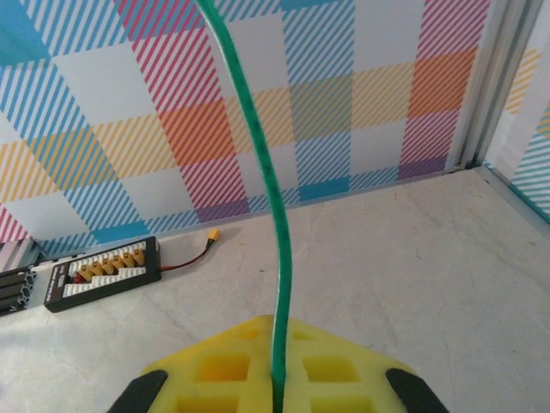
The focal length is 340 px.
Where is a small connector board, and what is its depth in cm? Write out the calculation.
Location: (81, 280)
Edges: (46, 291), (159, 256)
Size in pixels = sqrt((159 - 46)^2 + (291 - 256)^2) = 118 px
True size ≈ 14.7 cm
Distance from the camera = focal length * true size / size in pixels = 340 * 14.7 / 118 = 42.4 cm
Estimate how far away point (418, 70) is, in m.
0.460
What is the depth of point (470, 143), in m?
0.526
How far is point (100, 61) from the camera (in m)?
0.383
